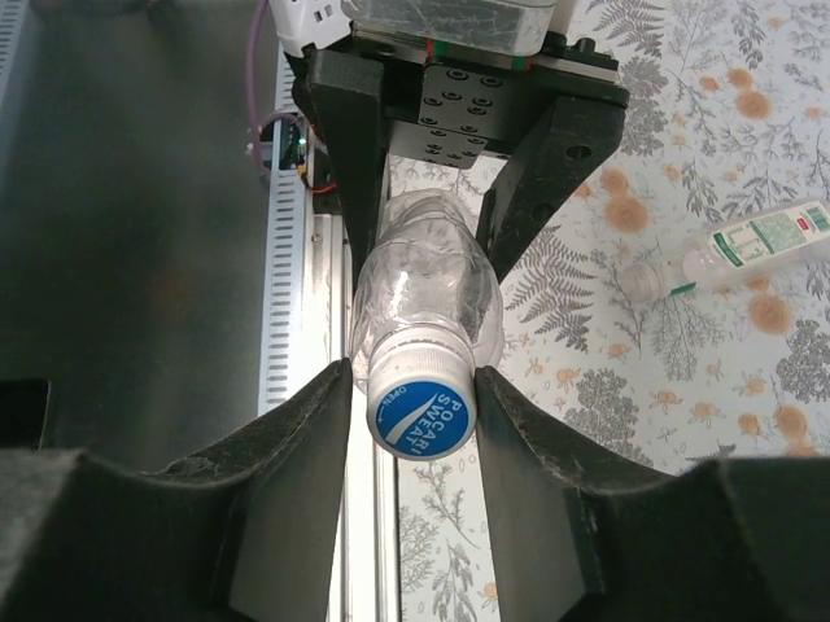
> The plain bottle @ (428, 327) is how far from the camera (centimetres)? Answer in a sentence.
The depth of the plain bottle @ (428, 327) is 14.9 cm.
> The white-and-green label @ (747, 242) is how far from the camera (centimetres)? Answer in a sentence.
The depth of the white-and-green label @ (747, 242) is 47.1 cm.
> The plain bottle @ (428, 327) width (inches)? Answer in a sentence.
To fit around the plain bottle @ (428, 327), the fingers should spread 2.0 in.
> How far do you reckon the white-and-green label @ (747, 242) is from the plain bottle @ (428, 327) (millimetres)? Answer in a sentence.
The white-and-green label @ (747, 242) and the plain bottle @ (428, 327) sit about 448 mm from each other.
